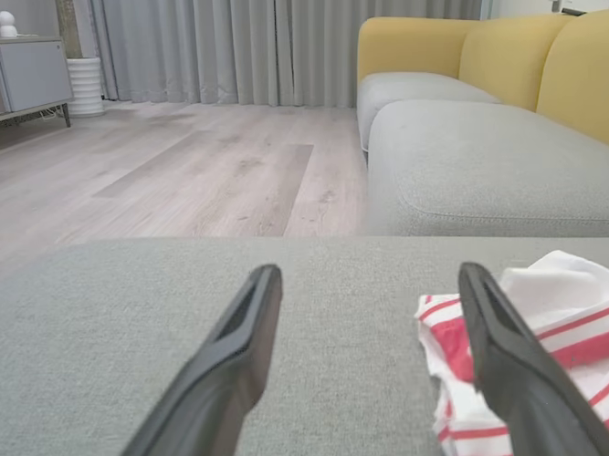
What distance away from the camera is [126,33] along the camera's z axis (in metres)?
3.68

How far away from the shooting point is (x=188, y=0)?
3548mm

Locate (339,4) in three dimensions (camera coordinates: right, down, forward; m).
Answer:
(0.270, -1.718, 3.441)

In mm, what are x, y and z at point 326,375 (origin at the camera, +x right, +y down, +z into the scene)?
(13, 86, 256)

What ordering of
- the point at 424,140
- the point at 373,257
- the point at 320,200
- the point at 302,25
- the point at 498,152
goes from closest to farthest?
the point at 373,257 < the point at 498,152 < the point at 424,140 < the point at 320,200 < the point at 302,25

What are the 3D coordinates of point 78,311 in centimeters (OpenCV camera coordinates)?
(-16.4, 6.2, 34.8)

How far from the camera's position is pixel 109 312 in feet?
1.12

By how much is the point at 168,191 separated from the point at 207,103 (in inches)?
85.86

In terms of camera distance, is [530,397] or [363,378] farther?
[363,378]

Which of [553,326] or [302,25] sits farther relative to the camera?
[302,25]

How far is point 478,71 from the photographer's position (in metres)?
2.21

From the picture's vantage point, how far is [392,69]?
2745mm

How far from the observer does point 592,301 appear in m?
0.25

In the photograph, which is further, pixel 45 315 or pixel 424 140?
pixel 424 140

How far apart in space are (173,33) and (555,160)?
3533 mm

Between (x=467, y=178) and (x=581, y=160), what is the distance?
0.26 meters

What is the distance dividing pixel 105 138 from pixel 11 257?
1454mm

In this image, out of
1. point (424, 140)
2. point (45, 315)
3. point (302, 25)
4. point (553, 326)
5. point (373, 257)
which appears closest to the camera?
point (553, 326)

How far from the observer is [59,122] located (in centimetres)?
298.5

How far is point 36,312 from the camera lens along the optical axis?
1.162 feet

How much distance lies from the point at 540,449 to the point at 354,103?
3.81 meters

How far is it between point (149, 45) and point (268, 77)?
95.0 centimetres

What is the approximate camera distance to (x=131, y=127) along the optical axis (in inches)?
112.67
